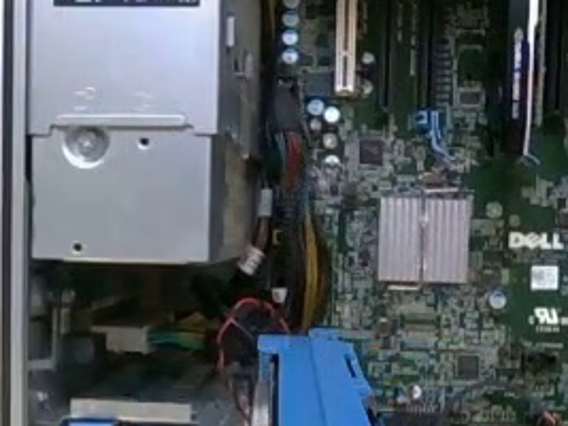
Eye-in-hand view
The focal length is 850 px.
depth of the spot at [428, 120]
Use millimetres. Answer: 425 millimetres
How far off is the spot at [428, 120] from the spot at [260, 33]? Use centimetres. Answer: 9.3 centimetres
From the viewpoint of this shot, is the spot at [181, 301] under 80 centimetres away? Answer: Yes
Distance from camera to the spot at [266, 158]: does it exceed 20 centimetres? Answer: Yes
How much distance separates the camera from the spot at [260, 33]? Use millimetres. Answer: 414 millimetres
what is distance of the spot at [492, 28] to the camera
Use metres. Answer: 0.434 metres
